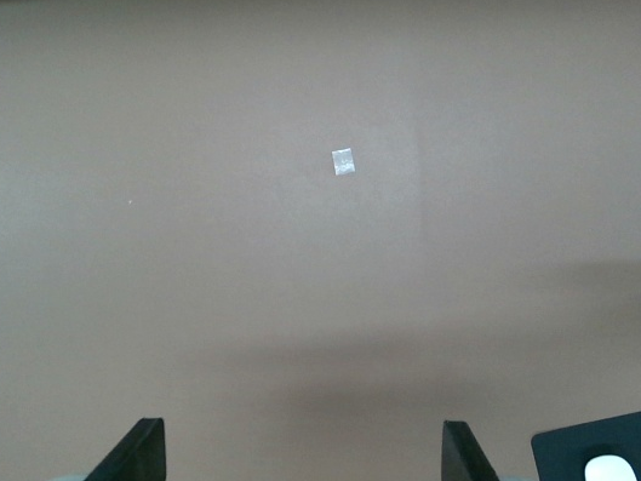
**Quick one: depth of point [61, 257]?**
About 62.1 cm.

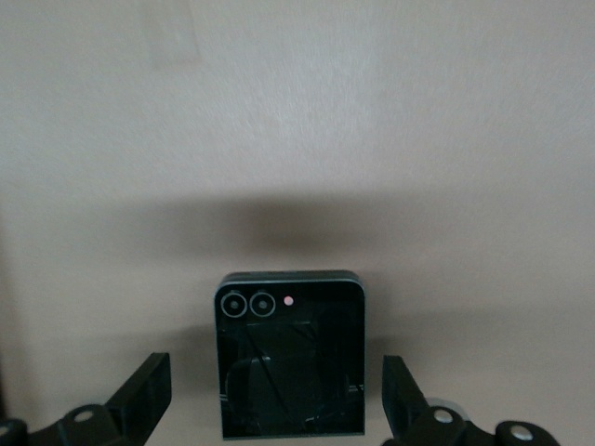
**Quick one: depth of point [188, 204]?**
About 16.8 cm.

